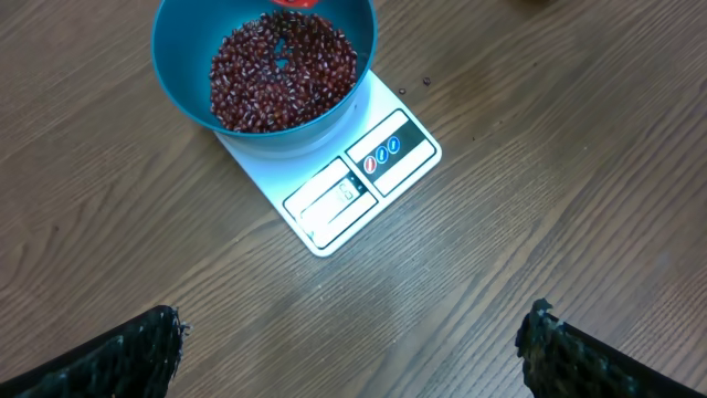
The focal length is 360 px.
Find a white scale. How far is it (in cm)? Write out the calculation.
Pixel: (329, 178)
Edge pixels: (268, 198), (394, 95)
Apparent size = √((394 − 268)² + (198 − 95)²) = 163 px
True size ≈ 15.2 cm
Depth = focal length × true size / apparent size = 360 × 15.2 / 163 = 33.6 cm
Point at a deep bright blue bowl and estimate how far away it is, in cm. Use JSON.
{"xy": [194, 22], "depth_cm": 29.9}
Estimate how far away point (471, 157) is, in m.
0.350
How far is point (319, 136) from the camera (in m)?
0.301
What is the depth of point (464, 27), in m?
0.383
